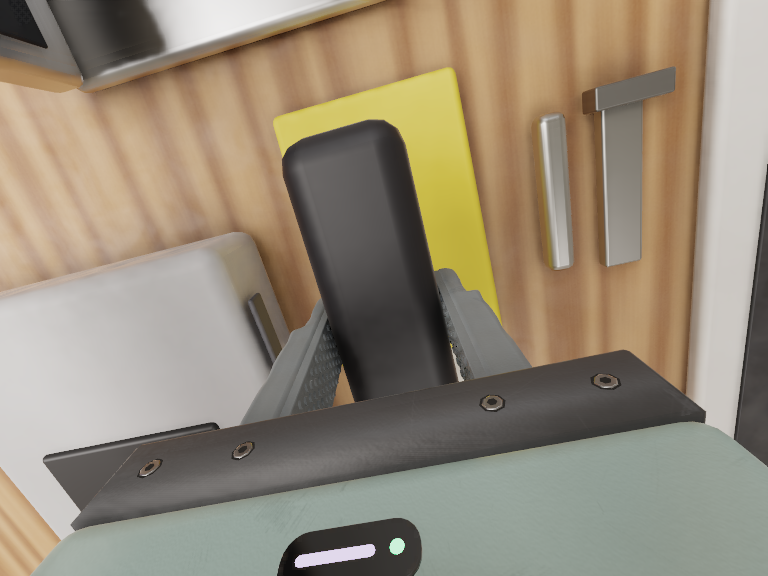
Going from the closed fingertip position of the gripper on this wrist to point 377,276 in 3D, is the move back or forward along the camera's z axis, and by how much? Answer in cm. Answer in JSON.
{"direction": "back", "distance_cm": 5.0}

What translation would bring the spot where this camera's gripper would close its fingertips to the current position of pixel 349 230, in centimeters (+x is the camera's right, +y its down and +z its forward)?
(-1.6, -3.0, -5.5)

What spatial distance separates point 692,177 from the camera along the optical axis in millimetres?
316

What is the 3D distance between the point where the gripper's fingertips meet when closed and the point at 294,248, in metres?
0.192

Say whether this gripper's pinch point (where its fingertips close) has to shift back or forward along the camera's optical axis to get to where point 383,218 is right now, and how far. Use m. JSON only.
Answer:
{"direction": "back", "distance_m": 0.056}

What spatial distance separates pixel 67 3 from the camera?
0.264 metres

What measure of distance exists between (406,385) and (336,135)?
103mm

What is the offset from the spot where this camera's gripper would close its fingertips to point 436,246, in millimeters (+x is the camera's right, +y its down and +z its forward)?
(44, -45, 122)

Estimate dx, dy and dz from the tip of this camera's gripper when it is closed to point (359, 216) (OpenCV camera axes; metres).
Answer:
(-0.012, -0.035, -0.056)

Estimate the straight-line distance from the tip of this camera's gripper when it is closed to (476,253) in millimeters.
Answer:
150

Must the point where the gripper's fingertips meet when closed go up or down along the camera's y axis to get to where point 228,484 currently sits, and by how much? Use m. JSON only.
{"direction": "down", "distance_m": 0.028}

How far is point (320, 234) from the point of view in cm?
13.2

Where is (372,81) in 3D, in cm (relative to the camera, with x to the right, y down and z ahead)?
(-1.0, -17.6, 29.4)

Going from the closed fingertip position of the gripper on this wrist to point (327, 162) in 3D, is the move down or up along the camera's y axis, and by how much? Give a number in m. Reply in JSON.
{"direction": "up", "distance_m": 0.053}

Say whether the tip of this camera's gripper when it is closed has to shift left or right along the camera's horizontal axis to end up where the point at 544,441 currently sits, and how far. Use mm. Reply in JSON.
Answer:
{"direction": "right", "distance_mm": 23}

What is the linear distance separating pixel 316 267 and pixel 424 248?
44 mm

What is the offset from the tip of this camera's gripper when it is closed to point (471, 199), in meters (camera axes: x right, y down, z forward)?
(0.073, -0.084, 0.112)

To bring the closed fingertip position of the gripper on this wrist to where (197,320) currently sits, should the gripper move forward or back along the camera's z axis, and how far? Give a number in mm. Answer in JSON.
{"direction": "forward", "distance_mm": 91}

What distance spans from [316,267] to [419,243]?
42 millimetres

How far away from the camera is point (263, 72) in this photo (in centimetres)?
29.4
